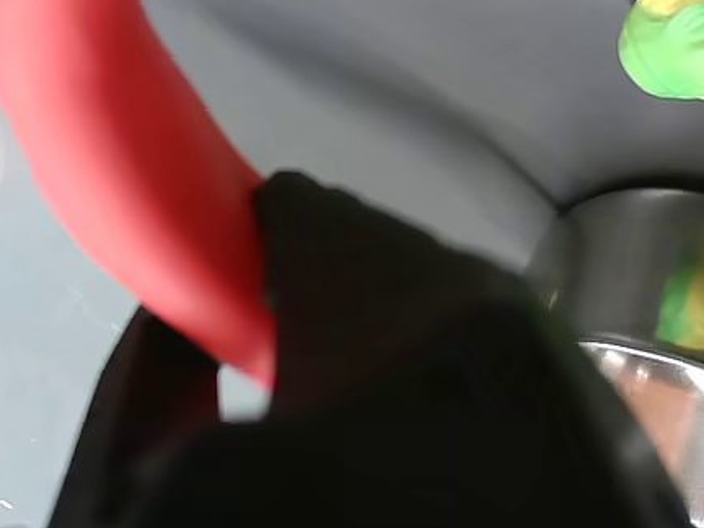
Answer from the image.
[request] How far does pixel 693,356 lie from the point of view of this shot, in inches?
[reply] 9.1 inches
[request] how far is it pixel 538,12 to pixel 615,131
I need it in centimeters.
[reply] 6.8 centimeters
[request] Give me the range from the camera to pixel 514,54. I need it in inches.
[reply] 11.3 inches
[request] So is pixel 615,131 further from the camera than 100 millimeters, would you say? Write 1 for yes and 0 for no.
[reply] 1
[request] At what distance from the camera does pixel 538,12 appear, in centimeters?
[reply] 26.0 centimeters
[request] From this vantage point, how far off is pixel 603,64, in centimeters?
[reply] 26.5 centimeters
